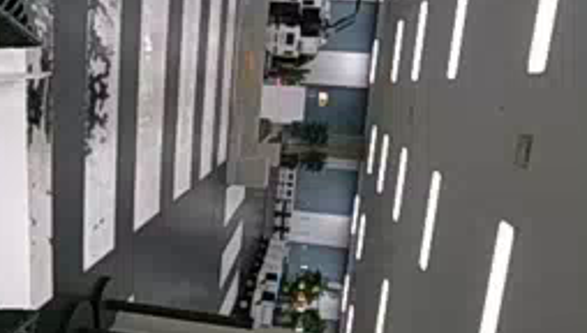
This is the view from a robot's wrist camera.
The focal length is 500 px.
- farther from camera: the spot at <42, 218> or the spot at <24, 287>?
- the spot at <42, 218>
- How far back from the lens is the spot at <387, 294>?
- 8.68 meters
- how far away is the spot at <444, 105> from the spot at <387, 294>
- 3.61 meters
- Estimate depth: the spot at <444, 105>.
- 6.58 meters
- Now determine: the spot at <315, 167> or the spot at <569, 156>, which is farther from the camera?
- the spot at <315, 167>
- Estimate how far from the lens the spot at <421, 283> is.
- 6.62 meters
